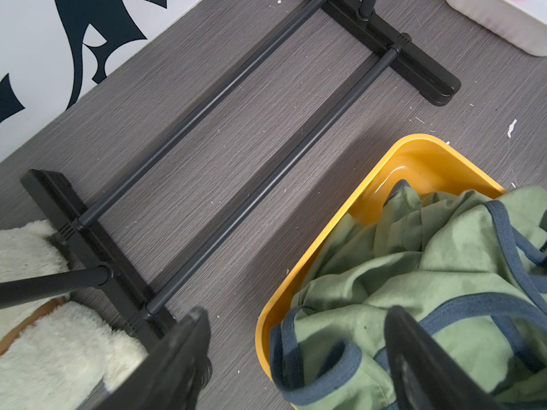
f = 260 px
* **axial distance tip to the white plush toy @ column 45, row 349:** 11.5 cm
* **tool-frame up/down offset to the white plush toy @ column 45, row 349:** 20.7 cm down
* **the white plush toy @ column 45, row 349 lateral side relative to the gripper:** Left
